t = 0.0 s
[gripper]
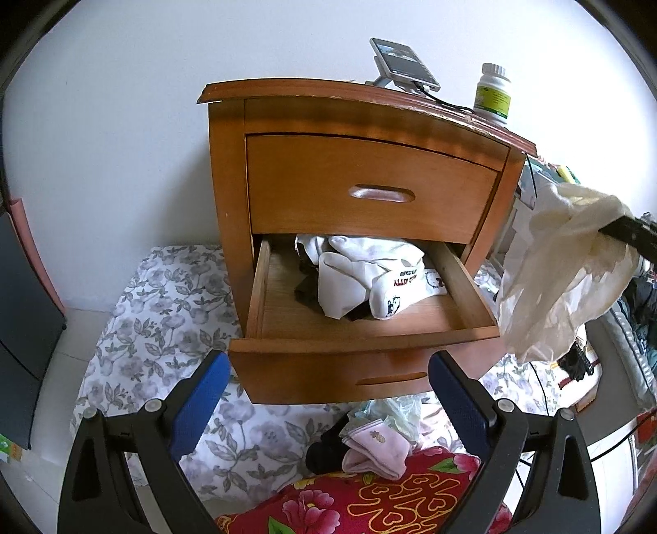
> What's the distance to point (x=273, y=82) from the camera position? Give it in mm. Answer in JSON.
{"answer_mm": 201}
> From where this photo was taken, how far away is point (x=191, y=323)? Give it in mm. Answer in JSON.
{"answer_mm": 542}
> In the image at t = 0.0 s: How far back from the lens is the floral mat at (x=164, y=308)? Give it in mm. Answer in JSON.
{"answer_mm": 560}
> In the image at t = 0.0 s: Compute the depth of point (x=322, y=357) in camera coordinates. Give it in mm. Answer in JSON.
{"answer_mm": 238}
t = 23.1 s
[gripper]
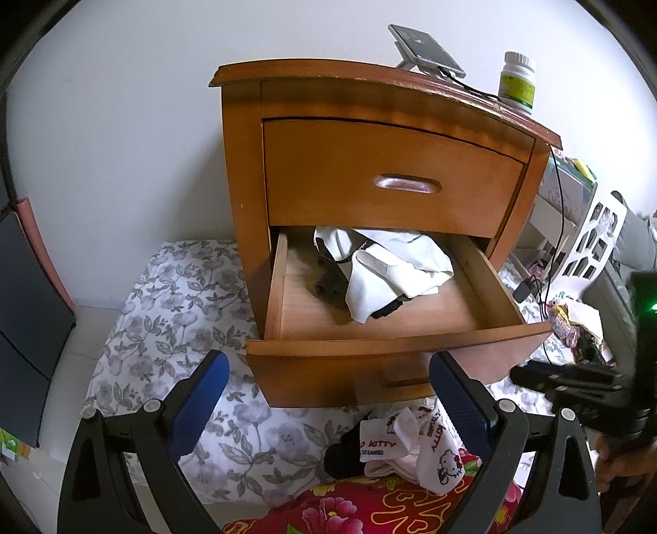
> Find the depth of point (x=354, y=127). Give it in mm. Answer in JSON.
{"answer_mm": 251}
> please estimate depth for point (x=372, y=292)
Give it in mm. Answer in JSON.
{"answer_mm": 319}
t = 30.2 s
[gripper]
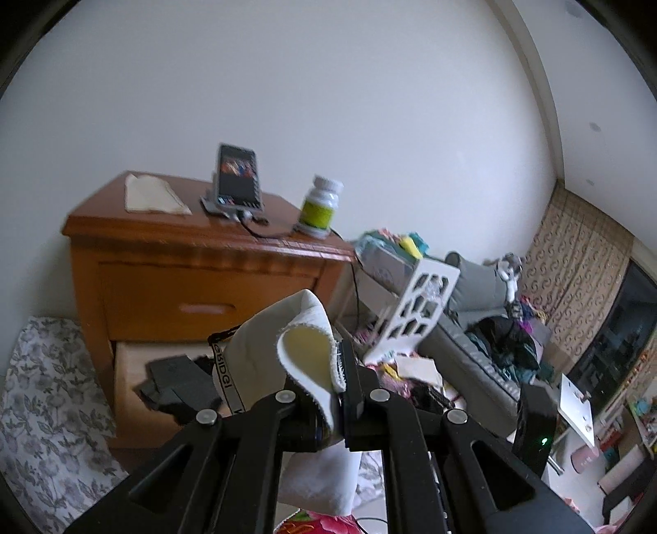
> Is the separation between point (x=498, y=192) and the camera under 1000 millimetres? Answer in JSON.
{"answer": false}
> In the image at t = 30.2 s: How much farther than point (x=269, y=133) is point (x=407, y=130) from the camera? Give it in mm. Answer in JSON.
{"answer_mm": 212}
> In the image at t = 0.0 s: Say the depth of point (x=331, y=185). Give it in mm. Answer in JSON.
{"answer_mm": 321}
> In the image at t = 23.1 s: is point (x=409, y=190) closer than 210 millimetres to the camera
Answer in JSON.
{"answer": false}
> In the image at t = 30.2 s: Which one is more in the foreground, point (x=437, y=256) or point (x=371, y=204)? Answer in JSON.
{"answer": "point (x=371, y=204)"}
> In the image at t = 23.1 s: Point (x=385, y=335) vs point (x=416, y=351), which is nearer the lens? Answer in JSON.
{"answer": "point (x=416, y=351)"}
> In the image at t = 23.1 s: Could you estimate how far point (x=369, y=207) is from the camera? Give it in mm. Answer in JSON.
{"answer_mm": 329}
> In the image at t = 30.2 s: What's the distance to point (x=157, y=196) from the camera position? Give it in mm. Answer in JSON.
{"answer_mm": 327}
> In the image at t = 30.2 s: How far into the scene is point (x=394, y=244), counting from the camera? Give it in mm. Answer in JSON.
{"answer_mm": 907}
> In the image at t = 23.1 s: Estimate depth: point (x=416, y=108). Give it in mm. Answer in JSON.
{"answer_mm": 229}
